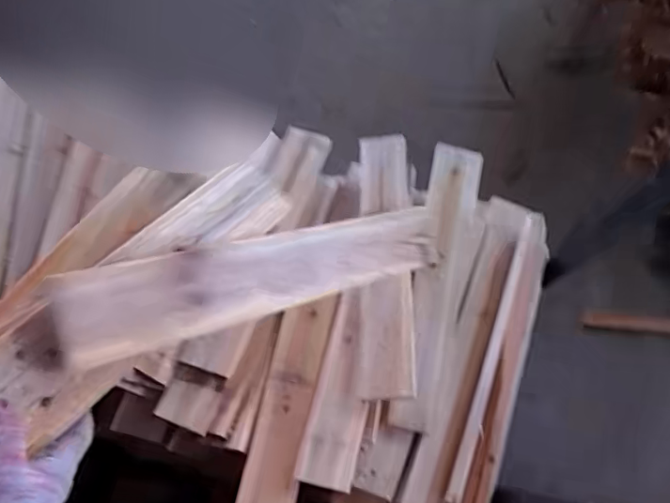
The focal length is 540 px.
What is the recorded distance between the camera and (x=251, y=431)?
0.790m

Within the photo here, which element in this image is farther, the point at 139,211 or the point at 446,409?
the point at 446,409

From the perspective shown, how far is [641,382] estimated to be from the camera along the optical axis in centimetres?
244.3

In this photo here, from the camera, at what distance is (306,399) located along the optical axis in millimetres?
810

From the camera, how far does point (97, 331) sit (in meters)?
0.439

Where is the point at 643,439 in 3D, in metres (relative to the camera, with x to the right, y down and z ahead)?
(1.401, 0.858, 2.430)

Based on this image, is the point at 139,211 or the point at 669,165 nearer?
the point at 139,211

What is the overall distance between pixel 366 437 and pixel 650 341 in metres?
2.104

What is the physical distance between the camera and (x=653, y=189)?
2.015 meters

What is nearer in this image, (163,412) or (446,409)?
(163,412)

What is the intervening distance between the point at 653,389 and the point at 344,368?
2.165 metres

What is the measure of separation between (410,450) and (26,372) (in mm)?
571

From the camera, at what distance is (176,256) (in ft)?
1.656

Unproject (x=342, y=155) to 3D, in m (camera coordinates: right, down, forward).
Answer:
(0.028, -0.373, 2.099)

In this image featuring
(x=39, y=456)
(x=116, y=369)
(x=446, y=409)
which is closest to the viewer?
(x=39, y=456)

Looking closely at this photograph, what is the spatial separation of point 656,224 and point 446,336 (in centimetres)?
159.5

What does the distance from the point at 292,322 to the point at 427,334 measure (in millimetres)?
261

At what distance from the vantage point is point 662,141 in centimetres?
197.1

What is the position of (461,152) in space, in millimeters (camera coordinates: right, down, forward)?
(224, -174, 958)

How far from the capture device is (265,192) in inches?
23.80

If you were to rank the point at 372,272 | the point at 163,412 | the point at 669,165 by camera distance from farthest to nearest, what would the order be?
1. the point at 669,165
2. the point at 163,412
3. the point at 372,272

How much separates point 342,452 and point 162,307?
1.346 feet

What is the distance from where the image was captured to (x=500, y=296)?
94.7cm
